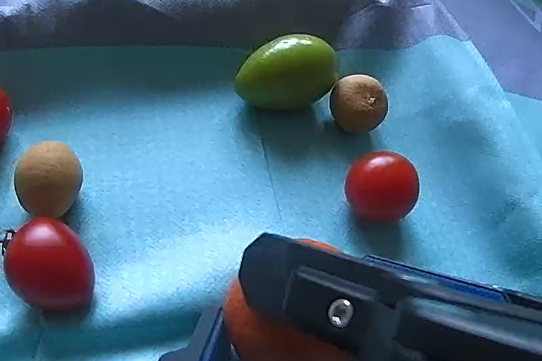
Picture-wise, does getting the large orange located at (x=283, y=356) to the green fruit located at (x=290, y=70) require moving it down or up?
up

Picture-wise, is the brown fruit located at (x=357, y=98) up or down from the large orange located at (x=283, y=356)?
up

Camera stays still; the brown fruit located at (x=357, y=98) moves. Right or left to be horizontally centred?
left

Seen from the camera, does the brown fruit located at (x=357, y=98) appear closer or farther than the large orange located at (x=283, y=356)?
farther

